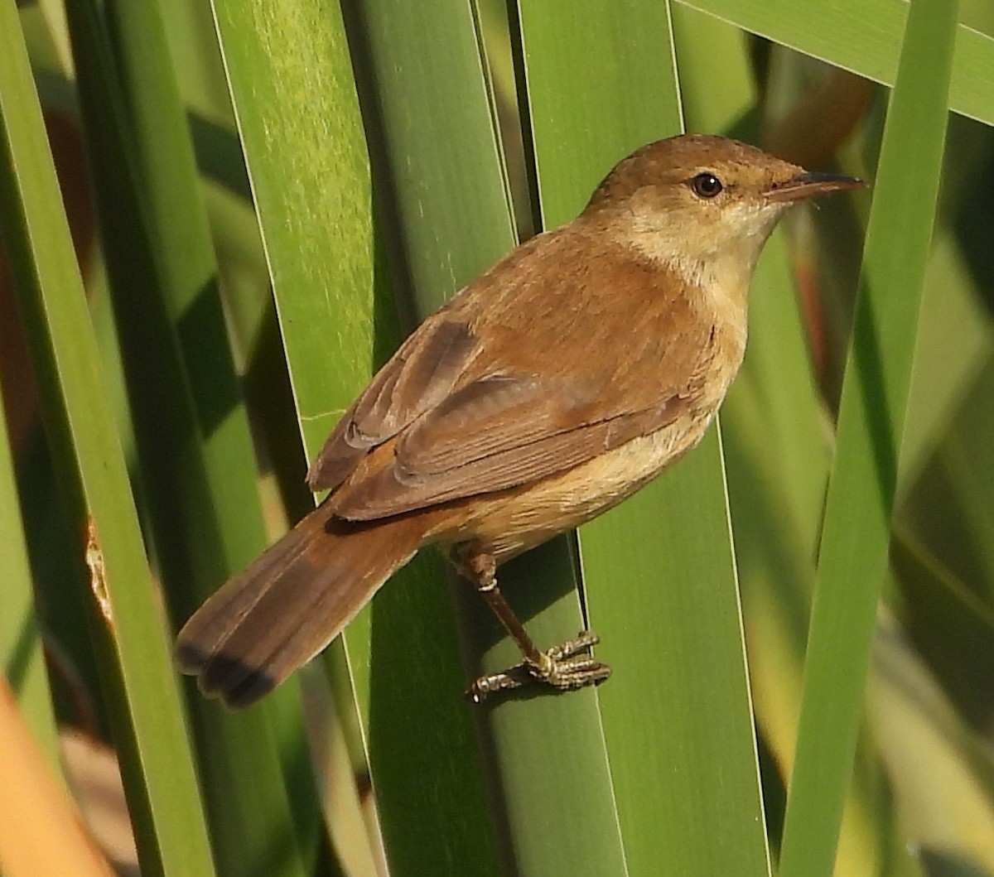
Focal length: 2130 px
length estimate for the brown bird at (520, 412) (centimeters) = 12
